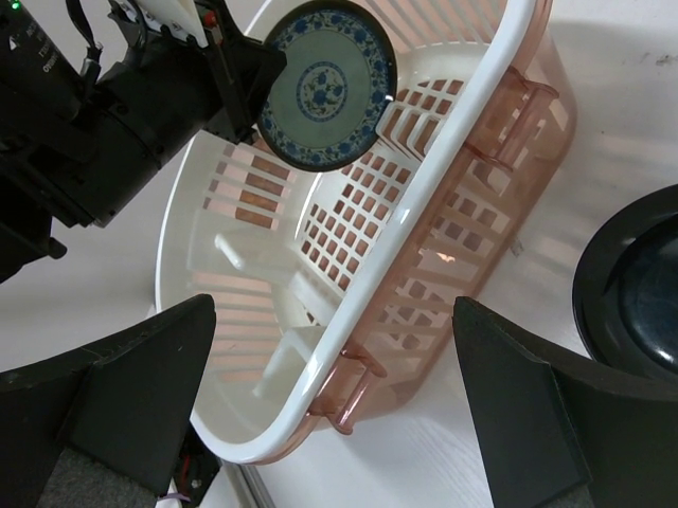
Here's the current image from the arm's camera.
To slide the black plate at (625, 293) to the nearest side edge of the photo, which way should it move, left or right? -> right
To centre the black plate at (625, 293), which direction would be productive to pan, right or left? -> right
